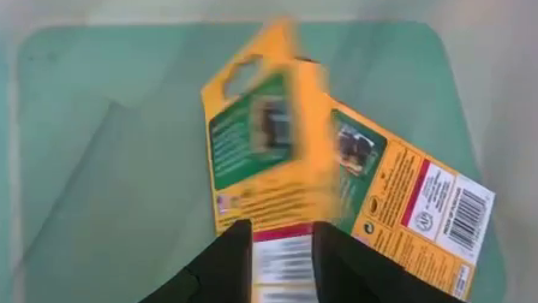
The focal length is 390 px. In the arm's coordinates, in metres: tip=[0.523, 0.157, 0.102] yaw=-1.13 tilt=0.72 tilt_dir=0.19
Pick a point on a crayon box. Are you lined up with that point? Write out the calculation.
Crayon box: pixel (262, 165)
Spot straight below the gripper: (269, 244)
Offset right in the image ~ -0.002 m
Offset up in the image ~ 0.026 m
Image right, in the arm's axes = (cos(yaw), sin(yaw)) = (cos(-1.13), sin(-1.13)) = (0.427, -0.904)
Image up, in the arm's axes = (-sin(yaw), cos(yaw)) = (0.904, 0.427)
Move = offset right * image right + offset up * image up = -0.002 * (0.427, -0.904) + 0.026 * (0.904, 0.427) = (0.023, 0.013) m
New position = tip + move = (0.523, 0.157) + (0.023, 0.013) = (0.546, 0.170) m
Distance to move = sqrt(0.023**2 + 0.013**2) = 0.026 m
Lined up (within 0.02 m)? 0.026 >= 0.02, so no
